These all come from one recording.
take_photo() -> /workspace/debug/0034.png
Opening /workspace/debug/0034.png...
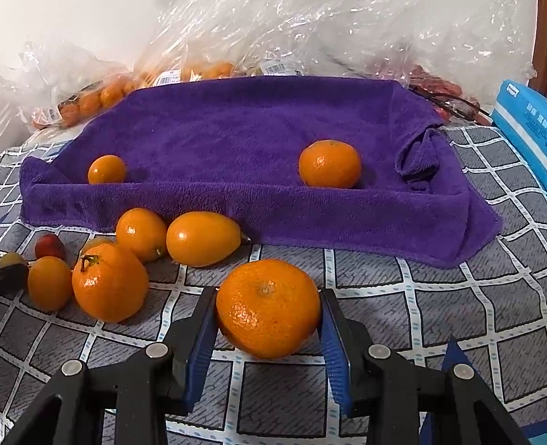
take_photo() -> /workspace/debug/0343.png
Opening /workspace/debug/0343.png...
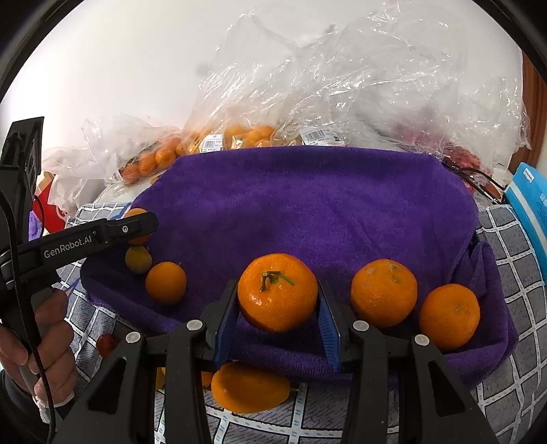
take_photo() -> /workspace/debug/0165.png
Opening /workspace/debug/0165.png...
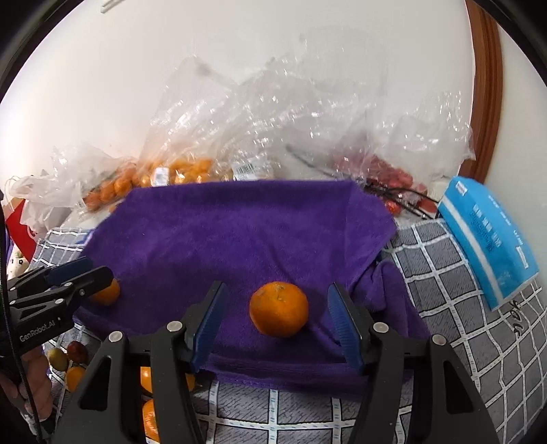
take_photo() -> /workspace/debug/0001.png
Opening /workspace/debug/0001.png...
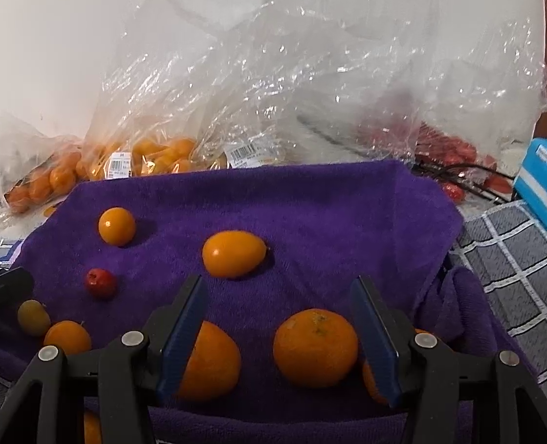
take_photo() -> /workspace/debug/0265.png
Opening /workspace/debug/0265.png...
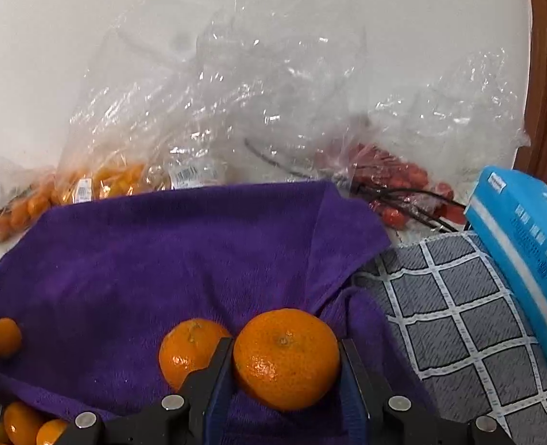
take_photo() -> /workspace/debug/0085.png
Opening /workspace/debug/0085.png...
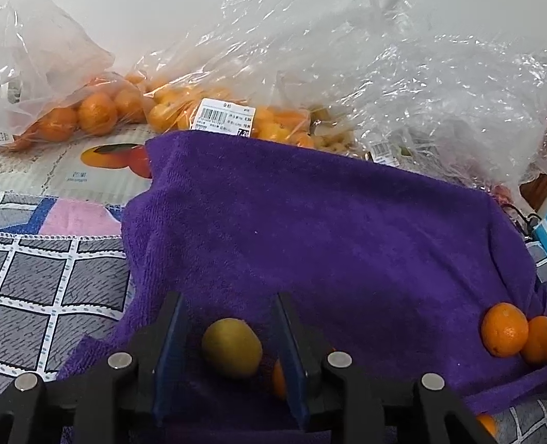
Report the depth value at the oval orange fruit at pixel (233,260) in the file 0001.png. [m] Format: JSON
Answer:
{"answer_m": 0.192}
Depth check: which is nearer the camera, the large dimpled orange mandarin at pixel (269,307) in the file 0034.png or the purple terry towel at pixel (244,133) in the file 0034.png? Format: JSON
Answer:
{"answer": "large dimpled orange mandarin"}
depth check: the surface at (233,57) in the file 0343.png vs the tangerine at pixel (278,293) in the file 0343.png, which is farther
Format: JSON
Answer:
{"answer": "surface at (233,57) in the file 0343.png"}
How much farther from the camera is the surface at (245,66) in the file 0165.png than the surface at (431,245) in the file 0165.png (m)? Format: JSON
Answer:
{"answer_m": 0.086}
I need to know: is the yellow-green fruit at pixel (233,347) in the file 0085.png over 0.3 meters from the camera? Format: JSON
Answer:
{"answer": false}
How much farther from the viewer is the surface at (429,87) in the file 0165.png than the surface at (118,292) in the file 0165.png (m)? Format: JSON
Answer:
{"answer_m": 0.090}
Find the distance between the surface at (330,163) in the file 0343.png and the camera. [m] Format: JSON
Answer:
{"answer_m": 0.213}
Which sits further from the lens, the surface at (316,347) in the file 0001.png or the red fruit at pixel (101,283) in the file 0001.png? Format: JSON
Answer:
{"answer": "red fruit at pixel (101,283) in the file 0001.png"}
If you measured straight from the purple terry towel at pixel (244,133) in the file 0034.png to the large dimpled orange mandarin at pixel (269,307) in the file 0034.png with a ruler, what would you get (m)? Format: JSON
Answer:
{"answer_m": 0.206}
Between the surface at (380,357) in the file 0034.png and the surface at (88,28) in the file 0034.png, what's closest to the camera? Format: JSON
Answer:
{"answer": "surface at (380,357) in the file 0034.png"}
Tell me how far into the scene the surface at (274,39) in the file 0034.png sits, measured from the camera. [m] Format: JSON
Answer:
{"answer_m": 0.308}
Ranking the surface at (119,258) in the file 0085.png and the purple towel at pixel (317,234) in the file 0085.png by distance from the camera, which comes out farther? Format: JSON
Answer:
{"answer": "purple towel at pixel (317,234) in the file 0085.png"}
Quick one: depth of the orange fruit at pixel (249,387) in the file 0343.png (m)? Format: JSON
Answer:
{"answer_m": 0.081}
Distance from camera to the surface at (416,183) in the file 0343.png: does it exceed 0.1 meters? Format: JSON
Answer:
{"answer": true}
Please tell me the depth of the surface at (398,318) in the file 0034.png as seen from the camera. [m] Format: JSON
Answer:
{"answer_m": 0.128}
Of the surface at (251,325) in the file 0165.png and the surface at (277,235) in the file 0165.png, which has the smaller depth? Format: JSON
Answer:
{"answer": "surface at (251,325) in the file 0165.png"}
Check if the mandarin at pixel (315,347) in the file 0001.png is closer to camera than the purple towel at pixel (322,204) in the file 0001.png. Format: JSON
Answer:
{"answer": true}
